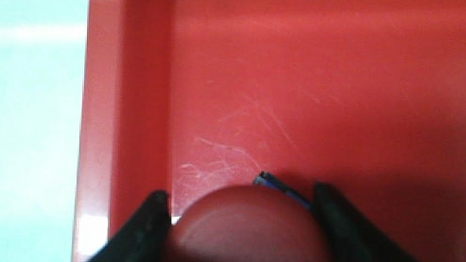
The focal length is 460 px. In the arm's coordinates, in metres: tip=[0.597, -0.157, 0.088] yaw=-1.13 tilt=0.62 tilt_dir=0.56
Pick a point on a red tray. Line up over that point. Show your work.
Red tray: pixel (391, 61)
Where the gripper would land: (250, 224)
Error right in the image ≈ 0.053 m
Error up in the image ≈ 0.060 m
Image right, in the arm's axes = (cos(yaw), sin(yaw)) = (cos(-1.13), sin(-1.13)) = (0.427, -0.904)
Image up, in the arm's axes = (-sin(yaw), cos(yaw)) = (0.904, 0.427)
Move = error right · image right + error up · image up = 0.053 · (0.427, -0.904) + 0.060 · (0.904, 0.427) = (0.077, -0.022) m
Target = tip + move = (0.597, -0.157) + (0.077, -0.022) = (0.674, -0.179) m
Distance to move = √(0.077² + (-0.022)²) = 0.080 m
Lined up already (within 0.02 m)? 0.080 ≥ 0.02, so no
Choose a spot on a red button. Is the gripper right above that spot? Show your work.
Red button: pixel (250, 260)
Where the gripper would land: (250, 224)
Error right in the image ≈ 0.002 m
Error up in the image ≈ -0.007 m
Image right, in the arm's axes = (cos(yaw), sin(yaw)) = (cos(-1.13), sin(-1.13)) = (0.427, -0.904)
Image up, in the arm's axes = (-sin(yaw), cos(yaw)) = (0.904, 0.427)
Move = error right · image right + error up · image up = 0.002 · (0.427, -0.904) + (-0.007) · (0.904, 0.427) = (-0.005, -0.005) m
Target = tip + move = (0.597, -0.157) + (-0.005, -0.005) = (0.592, -0.162) m
Distance to move = √((-0.005)² + (-0.005)²) = 0.007 m
Lined up (within 0.02 m)? 0.007 < 0.02, so yes
